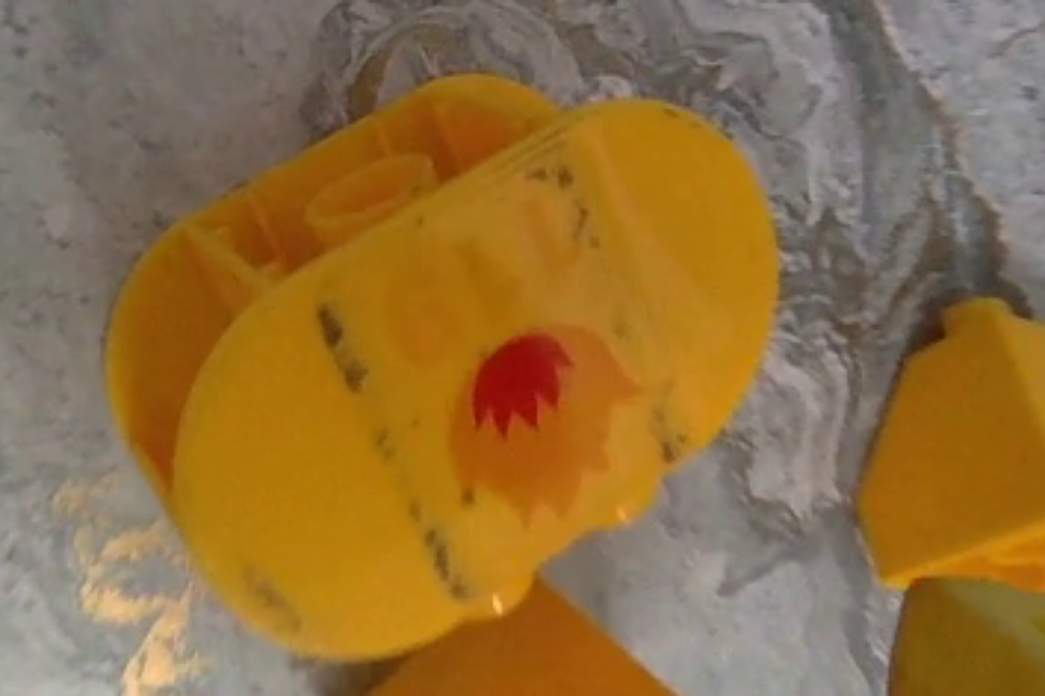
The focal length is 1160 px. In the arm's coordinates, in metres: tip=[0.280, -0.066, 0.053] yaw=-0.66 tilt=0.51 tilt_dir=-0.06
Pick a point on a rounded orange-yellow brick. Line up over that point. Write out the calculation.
Rounded orange-yellow brick: pixel (444, 361)
Where the gripper would land: (340, 599)
Offset right in the picture: about 0.010 m
Offset up in the picture: about 0.020 m
Picture right, in the arm's axes = (cos(yaw), sin(yaw)) = (cos(-0.66), sin(-0.66)) = (0.790, -0.613)
Picture up, in the arm's axes = (-sin(yaw), cos(yaw)) = (0.613, 0.790)
Move = offset right * picture right + offset up * picture up = 0.010 * (0.790, -0.613) + 0.020 * (0.613, 0.790) = (0.020, 0.010) m
Goal = tip + move = (0.280, -0.066) + (0.020, 0.010) = (0.300, -0.056) m
Distance to move = sqrt(0.020^2 + 0.010^2) = 0.022 m
Already lined up (within 0.02 m)? 0.022 >= 0.02, so no
